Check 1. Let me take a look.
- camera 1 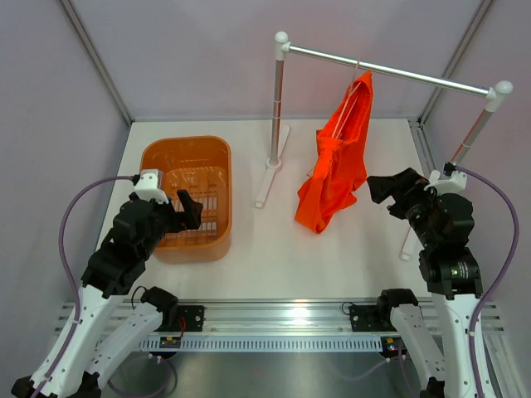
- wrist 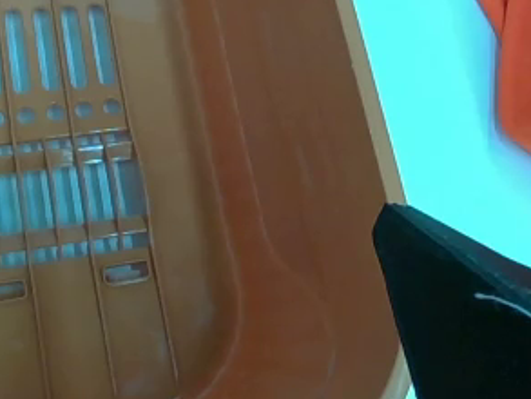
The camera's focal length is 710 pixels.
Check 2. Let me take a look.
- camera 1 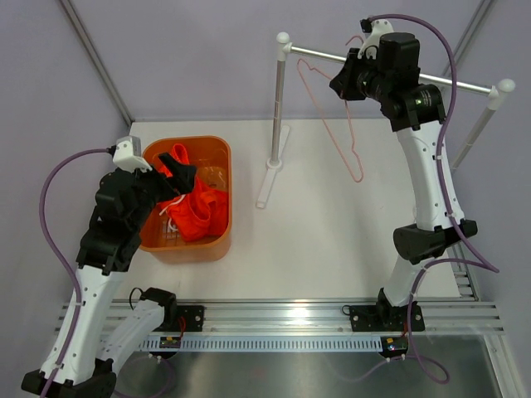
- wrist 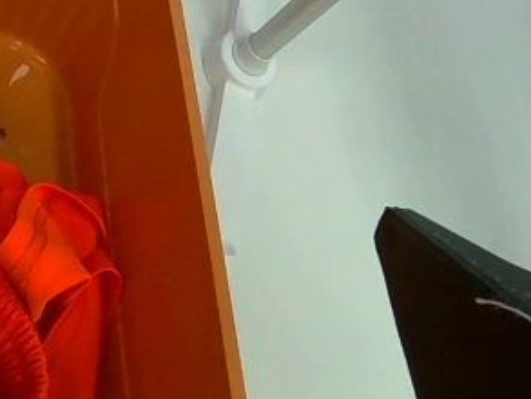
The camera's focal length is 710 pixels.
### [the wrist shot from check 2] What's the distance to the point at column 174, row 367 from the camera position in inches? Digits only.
14.3

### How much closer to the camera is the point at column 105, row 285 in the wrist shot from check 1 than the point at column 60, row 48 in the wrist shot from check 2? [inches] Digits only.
3.8

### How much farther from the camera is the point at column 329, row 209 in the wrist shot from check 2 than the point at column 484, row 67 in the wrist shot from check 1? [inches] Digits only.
4.1

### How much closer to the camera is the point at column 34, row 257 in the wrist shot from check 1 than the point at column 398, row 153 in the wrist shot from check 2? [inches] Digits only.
12.3

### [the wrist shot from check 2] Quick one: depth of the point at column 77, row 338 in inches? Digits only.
15.5

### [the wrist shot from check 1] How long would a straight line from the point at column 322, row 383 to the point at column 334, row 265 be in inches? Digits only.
1.8

